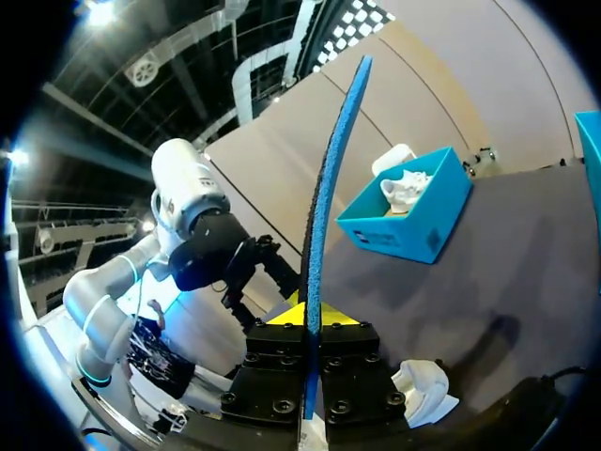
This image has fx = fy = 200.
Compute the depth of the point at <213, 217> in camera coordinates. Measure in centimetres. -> 22.8 cm
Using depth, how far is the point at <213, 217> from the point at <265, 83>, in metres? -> 5.914 m
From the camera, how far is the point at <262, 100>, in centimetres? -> 471.9 cm
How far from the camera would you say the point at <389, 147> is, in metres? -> 1.786 m
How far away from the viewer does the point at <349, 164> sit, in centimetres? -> 183.2 cm
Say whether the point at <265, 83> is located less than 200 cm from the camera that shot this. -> no
